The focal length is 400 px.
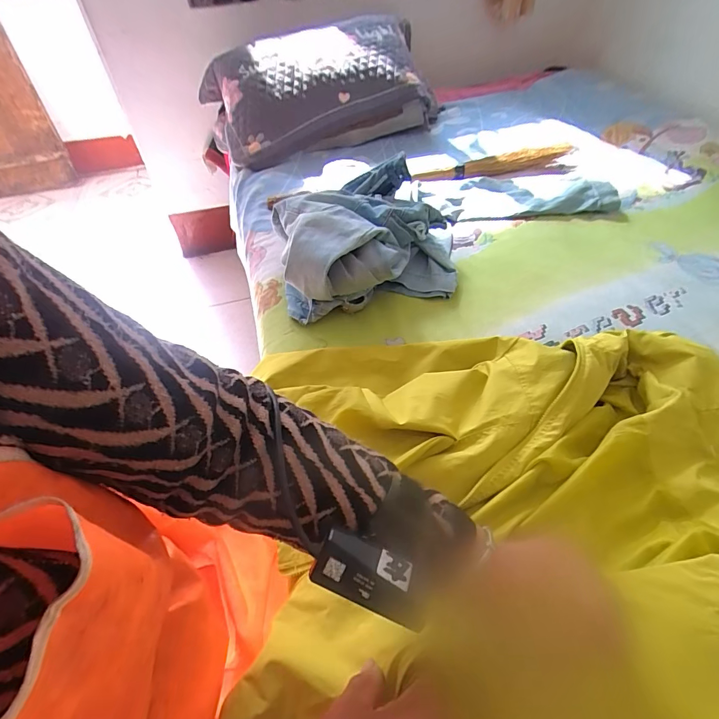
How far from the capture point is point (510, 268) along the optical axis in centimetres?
78.8

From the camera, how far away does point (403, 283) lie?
30.46 inches

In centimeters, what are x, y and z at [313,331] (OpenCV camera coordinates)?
(-8.0, -4.8, 69.4)

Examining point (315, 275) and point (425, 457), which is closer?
point (425, 457)

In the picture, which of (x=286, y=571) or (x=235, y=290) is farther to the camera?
(x=235, y=290)

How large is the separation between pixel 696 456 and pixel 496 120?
1.21m

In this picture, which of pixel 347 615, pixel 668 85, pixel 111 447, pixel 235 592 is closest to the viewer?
pixel 111 447

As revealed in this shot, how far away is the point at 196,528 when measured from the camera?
44.1 cm

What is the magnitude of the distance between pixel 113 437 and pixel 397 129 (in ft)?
4.12

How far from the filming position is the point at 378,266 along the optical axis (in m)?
0.65

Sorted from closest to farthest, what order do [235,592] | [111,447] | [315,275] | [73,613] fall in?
[73,613] < [111,447] < [235,592] < [315,275]

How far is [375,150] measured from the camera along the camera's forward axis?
1.22 metres

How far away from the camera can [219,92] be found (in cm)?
117.6

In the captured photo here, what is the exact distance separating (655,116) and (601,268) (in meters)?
0.88

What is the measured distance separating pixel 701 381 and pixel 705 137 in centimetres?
94.6

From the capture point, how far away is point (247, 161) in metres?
1.07

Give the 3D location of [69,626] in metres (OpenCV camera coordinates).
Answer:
(-0.101, 0.093, 0.141)

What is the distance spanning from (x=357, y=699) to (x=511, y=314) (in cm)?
59.5

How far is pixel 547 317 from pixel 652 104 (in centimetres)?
105.3

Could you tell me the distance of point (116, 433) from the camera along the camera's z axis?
0.20m

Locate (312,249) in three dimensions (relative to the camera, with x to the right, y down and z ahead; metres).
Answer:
(-0.072, -0.167, 0.610)

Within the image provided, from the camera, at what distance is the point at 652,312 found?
694mm

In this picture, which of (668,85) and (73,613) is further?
(668,85)
